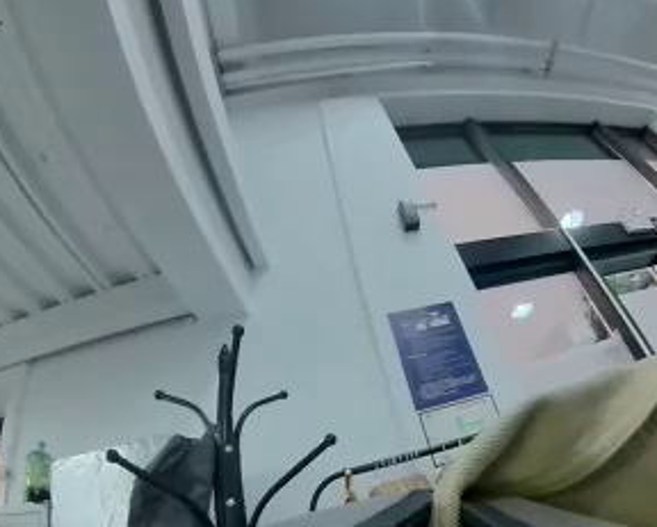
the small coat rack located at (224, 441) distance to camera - 0.57 m
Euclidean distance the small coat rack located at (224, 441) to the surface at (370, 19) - 3.52 m
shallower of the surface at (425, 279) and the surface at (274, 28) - the surface at (425, 279)
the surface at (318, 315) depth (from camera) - 1.53 m
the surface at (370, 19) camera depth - 2.95 m
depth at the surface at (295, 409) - 1.26 m
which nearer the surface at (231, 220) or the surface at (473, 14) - the surface at (231, 220)
